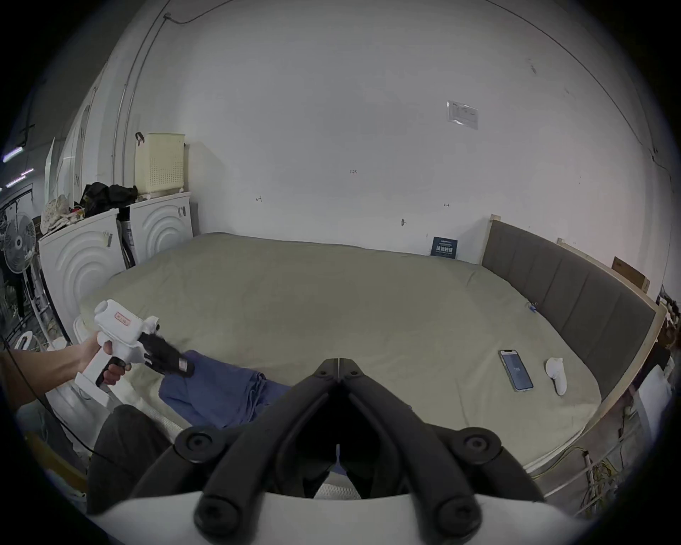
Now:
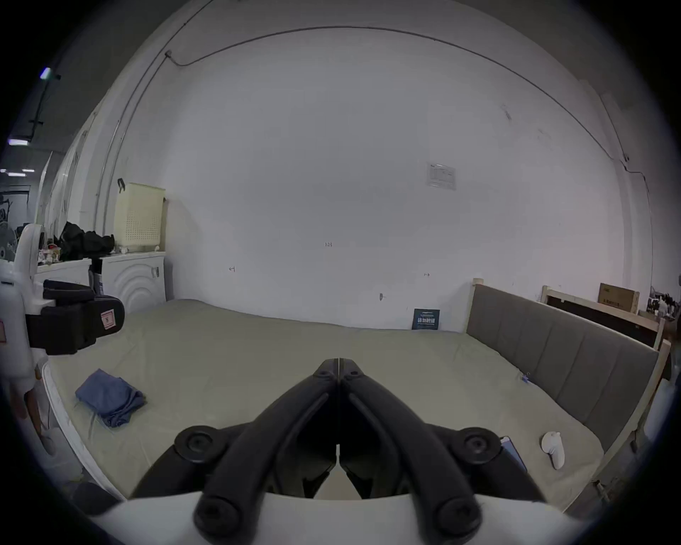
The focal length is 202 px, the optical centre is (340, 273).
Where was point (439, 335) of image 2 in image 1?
[456, 264]
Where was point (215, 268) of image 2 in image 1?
[241, 199]
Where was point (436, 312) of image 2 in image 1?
[454, 242]
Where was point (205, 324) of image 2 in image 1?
[236, 249]
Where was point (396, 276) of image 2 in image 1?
[417, 204]
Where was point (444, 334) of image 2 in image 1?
[460, 263]
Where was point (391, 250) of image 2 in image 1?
[413, 179]
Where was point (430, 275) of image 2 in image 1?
[449, 206]
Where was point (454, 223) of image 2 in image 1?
[474, 159]
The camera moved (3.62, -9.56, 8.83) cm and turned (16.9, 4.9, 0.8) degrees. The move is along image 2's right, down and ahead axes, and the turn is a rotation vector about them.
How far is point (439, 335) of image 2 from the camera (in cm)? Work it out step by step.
Match in image 1: (456, 264)
Lens distortion: too large to triangulate
Depth by eye ≈ 104.1 cm
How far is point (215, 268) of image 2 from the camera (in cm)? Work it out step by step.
Match in image 1: (241, 199)
Lens distortion: too large to triangulate
Depth by eye ≈ 122.3 cm
